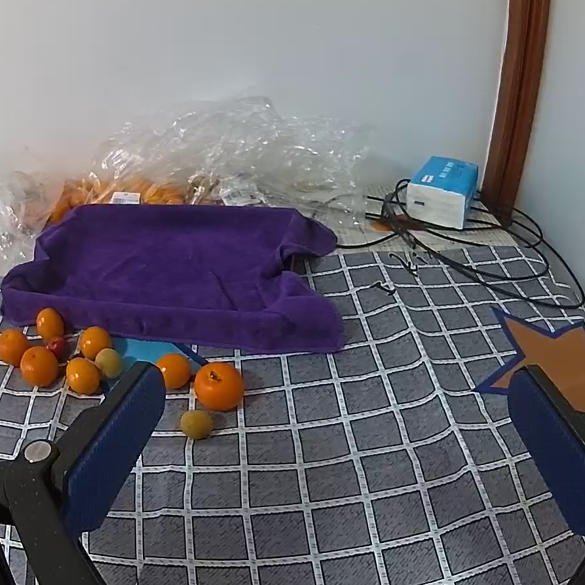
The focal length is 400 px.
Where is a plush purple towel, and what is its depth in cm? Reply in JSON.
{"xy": [203, 275], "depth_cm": 44.4}
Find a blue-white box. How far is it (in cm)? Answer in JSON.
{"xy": [439, 192], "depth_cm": 55.2}
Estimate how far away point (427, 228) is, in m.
0.56
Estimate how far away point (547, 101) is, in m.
0.56
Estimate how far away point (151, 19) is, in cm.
50.1
